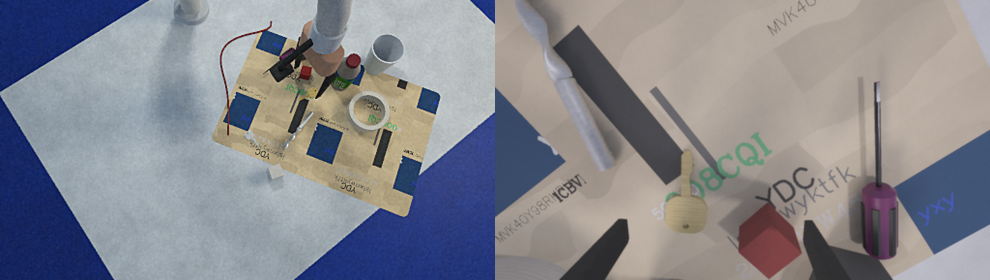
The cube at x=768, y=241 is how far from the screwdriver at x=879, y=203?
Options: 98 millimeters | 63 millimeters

63 millimeters

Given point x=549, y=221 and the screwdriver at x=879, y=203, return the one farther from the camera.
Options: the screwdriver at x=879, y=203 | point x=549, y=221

point x=549, y=221

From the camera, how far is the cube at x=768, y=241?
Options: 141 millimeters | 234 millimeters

141 millimeters

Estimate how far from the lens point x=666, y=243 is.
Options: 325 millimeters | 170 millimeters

170 millimeters

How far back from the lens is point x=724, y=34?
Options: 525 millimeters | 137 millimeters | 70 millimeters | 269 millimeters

137 millimeters

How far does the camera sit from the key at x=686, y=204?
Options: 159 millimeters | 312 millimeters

159 millimeters

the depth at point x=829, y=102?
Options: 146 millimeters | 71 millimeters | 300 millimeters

146 millimeters

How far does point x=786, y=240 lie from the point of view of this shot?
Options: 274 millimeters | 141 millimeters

141 millimeters

